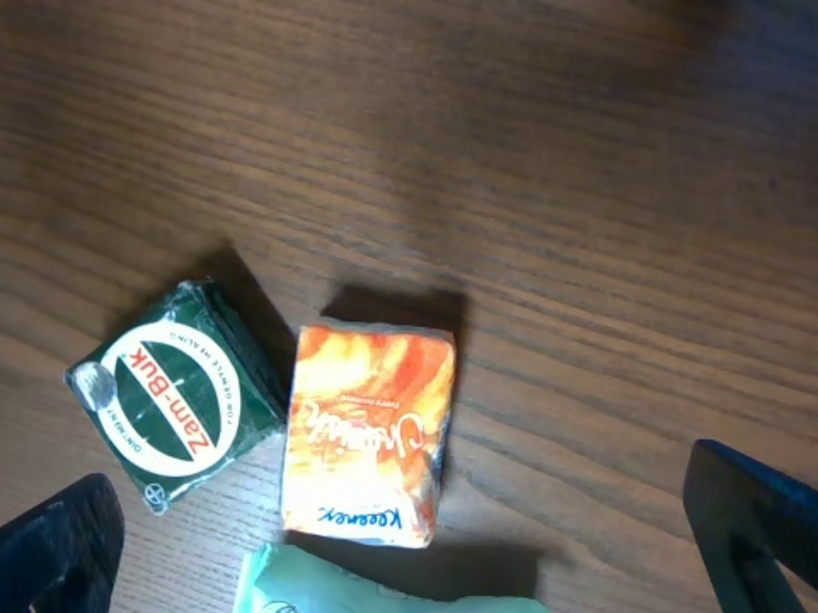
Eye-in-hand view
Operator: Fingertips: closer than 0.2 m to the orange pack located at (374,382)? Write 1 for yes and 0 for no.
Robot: 1
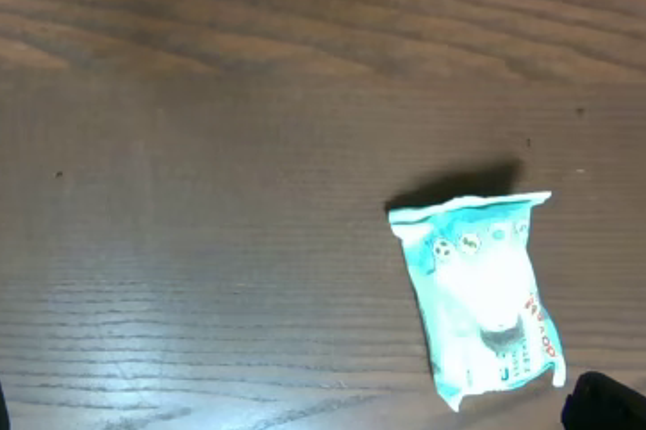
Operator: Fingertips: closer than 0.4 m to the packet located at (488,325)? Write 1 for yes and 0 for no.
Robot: 1
